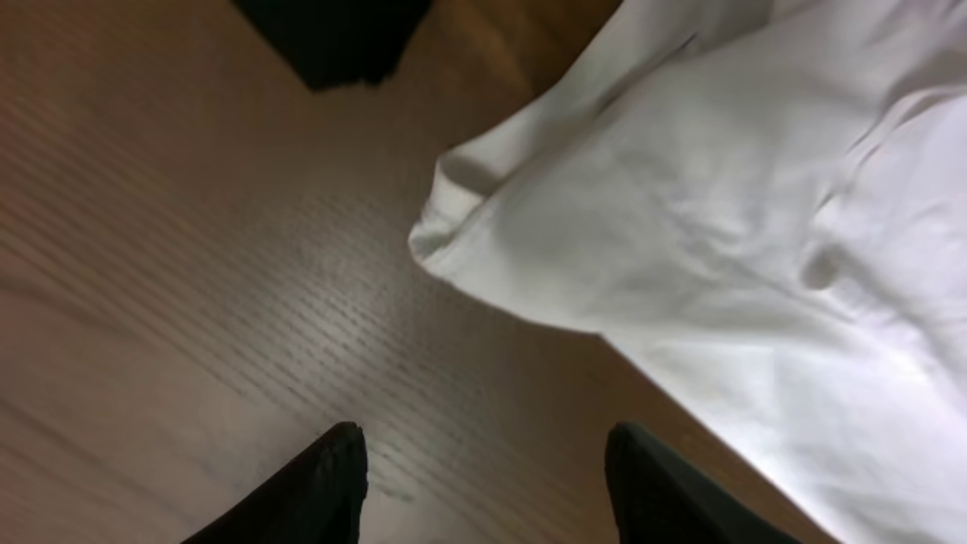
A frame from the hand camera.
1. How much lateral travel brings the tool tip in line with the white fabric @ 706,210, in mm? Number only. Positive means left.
-91
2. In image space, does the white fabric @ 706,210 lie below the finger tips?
no
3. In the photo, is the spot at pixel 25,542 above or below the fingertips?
below
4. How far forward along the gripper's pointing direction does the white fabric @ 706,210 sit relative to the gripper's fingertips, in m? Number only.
0.124
